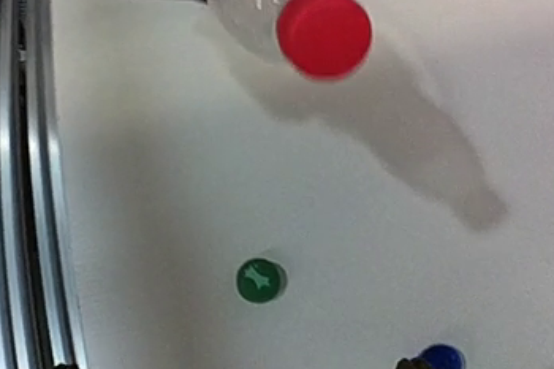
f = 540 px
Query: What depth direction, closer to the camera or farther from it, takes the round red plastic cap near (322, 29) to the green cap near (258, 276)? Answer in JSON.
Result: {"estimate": "farther"}
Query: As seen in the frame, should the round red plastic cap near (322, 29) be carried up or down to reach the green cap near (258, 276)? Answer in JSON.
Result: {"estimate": "down"}
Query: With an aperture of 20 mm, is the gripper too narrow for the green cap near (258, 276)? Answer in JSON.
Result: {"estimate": true}
